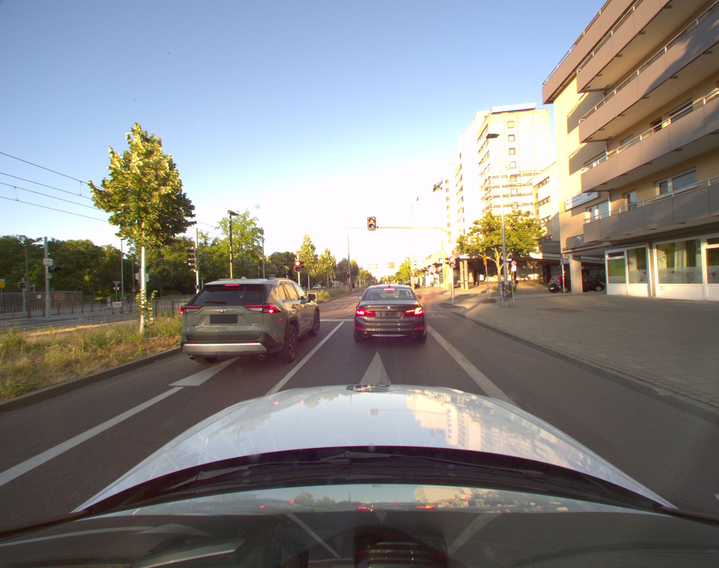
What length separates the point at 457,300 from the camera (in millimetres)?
20167

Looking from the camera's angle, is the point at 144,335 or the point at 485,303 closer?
the point at 144,335

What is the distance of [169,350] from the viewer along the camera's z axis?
5901 millimetres

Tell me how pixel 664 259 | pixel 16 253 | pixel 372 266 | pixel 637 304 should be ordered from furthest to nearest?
pixel 372 266, pixel 16 253, pixel 664 259, pixel 637 304

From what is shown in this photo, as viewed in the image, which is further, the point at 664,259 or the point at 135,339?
the point at 664,259

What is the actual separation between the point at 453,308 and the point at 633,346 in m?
9.67

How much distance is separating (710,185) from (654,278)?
5412 mm

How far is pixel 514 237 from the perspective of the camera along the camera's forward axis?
3110 centimetres

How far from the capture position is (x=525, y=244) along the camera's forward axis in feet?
101

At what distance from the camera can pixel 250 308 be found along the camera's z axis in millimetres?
4505

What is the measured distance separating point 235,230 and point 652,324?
7203 centimetres

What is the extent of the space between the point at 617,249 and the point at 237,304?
762 inches

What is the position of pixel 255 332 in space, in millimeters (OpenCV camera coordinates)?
(-1795, 810, 4414)

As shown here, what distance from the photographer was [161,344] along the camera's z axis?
660 centimetres

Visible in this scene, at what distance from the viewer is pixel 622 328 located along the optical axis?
667 centimetres

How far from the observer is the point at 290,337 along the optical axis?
206 inches

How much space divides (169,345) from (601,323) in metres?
11.5

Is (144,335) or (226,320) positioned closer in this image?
(226,320)

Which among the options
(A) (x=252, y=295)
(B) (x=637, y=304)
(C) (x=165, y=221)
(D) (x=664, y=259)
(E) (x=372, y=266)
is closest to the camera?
(A) (x=252, y=295)

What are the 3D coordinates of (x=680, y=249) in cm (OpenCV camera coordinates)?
(1423, -147, 1210)

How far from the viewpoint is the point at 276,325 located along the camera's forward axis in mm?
4695

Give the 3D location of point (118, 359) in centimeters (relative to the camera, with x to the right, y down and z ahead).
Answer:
(-465, 144, 508)

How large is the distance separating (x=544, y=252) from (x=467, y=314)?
38.9m
